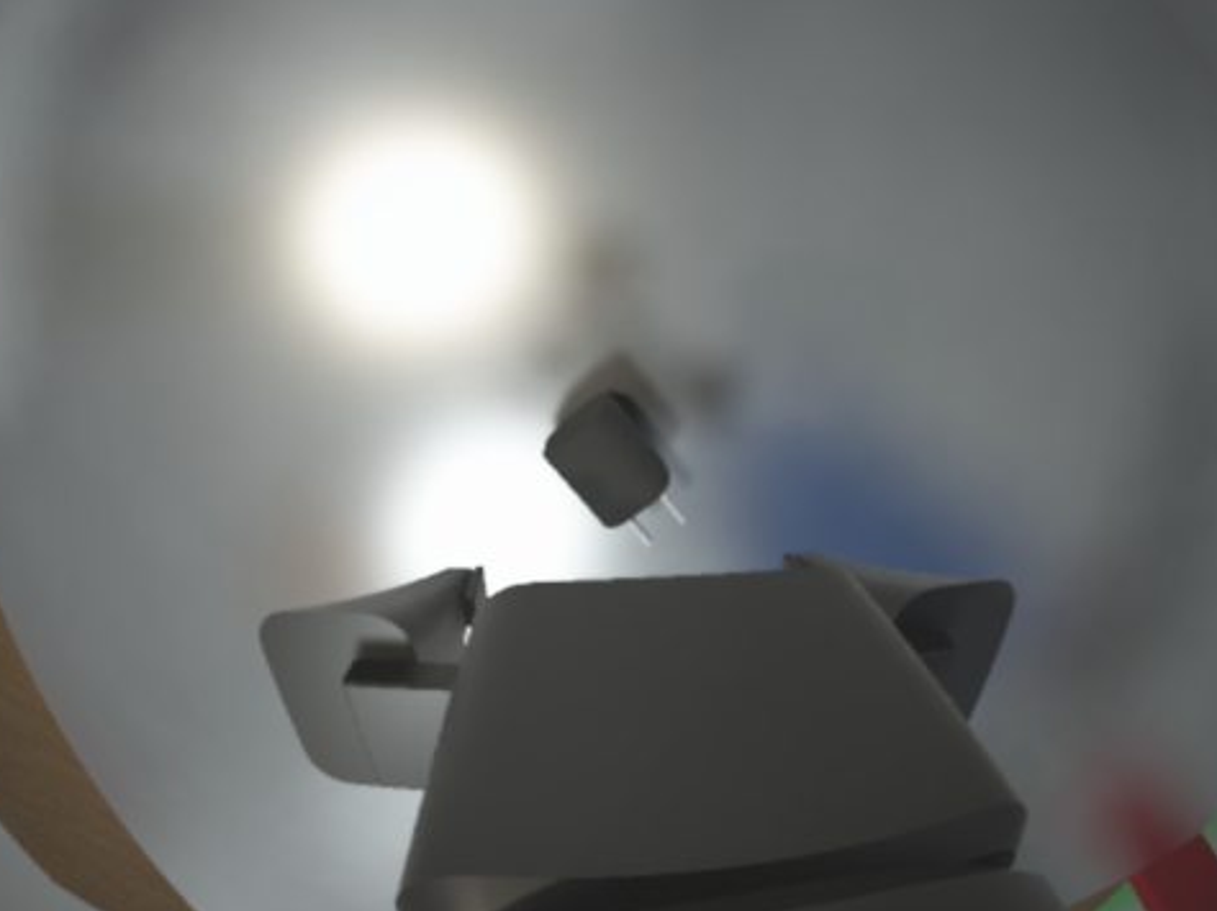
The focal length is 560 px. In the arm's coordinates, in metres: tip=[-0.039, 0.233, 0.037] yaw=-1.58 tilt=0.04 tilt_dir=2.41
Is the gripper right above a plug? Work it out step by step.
Plug: pixel (609, 465)
Spot straight below the gripper: (628, 502)
Gap right in the picture ≈ -0.005 m
Gap up in the picture ≈ 0.011 m
Picture right, in the arm's axes = (cos(yaw), sin(yaw)) = (cos(-1.58), sin(-1.58)) = (-0.009, -1.000)
Picture up, in the arm's axes = (-sin(yaw), cos(yaw)) = (1.000, -0.009)
Move = gap right × picture right + gap up × picture up = -0.005 × (-0.009, -1.000) + 0.011 × (1.000, -0.009) = (0.011, 0.005) m
New position = tip + move = (-0.039, 0.233) + (0.011, 0.005) = (-0.028, 0.238) m
Length of the move = √(0.011² + 0.005²) = 0.012 m
Lined up (within 0.02 m)? 0.012 < 0.02, so yes
